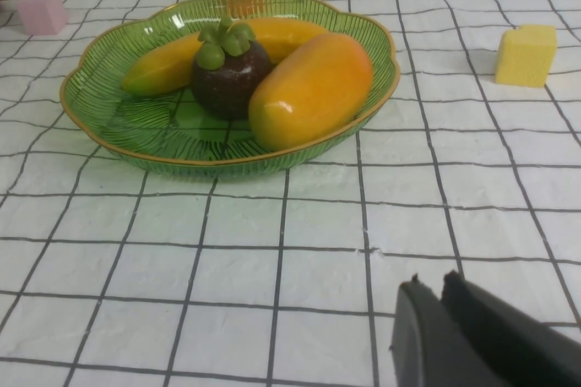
[INFO] deeper object, the orange-yellow oval toy mango located at (310,96) vs the plate: the plate
[INFO] the orange-yellow oval toy mango located at (310,96)_width: 2.3 in
[INFO] d(the plate located at (158,131), the orange-yellow oval toy mango located at (310,96)): 5.2 in
